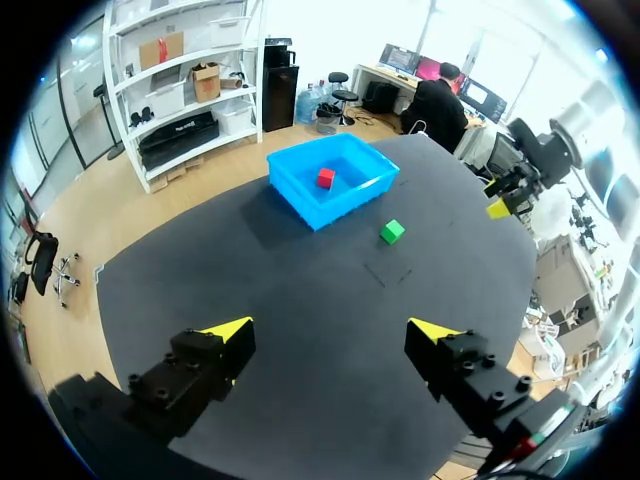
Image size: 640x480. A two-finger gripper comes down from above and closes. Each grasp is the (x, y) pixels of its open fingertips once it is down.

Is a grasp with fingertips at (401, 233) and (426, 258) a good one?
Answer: No

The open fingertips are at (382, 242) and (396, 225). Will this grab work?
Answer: Yes

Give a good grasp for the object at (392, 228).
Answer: [[389, 220], [392, 250]]

